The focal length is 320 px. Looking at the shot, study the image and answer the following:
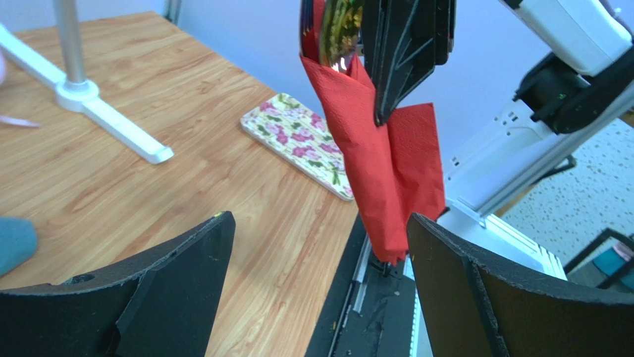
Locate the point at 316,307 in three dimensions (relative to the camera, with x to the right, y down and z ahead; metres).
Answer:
(-0.007, 0.189, 0.482)

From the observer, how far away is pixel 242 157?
2.045 feet

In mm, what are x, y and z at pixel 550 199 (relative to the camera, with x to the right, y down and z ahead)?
(1555, 122, 2166)

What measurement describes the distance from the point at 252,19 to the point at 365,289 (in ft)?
2.36

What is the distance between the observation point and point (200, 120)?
639 mm

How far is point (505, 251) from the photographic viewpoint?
83.6cm

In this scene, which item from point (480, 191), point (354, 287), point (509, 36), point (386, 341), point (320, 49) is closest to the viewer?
point (320, 49)

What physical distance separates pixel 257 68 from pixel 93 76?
0.42 meters

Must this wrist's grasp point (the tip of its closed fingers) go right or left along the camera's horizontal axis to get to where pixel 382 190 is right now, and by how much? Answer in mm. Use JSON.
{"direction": "right", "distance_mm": 43}

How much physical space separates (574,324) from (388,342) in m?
0.50

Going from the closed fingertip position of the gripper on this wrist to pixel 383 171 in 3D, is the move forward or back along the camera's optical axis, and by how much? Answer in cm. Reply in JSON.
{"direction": "forward", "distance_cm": 7.5}

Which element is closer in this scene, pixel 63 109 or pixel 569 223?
pixel 63 109

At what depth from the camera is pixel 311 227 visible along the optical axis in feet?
1.92

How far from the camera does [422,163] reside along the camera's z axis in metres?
0.24

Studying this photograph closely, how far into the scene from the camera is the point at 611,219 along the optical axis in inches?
81.32

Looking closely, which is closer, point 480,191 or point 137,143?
point 137,143

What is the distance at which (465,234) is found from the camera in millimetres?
806

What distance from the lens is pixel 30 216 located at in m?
0.39

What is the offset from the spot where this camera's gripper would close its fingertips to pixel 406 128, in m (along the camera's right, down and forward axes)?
(0.063, -0.058, 0.087)

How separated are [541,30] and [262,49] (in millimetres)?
685

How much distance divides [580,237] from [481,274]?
2749 millimetres

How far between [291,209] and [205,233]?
47.8 centimetres

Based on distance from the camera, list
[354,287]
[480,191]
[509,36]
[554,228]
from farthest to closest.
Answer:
[554,228] → [480,191] → [509,36] → [354,287]

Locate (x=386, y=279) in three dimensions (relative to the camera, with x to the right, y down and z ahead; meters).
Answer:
(0.117, 0.176, 0.578)

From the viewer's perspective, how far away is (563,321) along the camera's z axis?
0.05m

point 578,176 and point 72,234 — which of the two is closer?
point 72,234

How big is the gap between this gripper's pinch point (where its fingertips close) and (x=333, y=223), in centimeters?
47.5
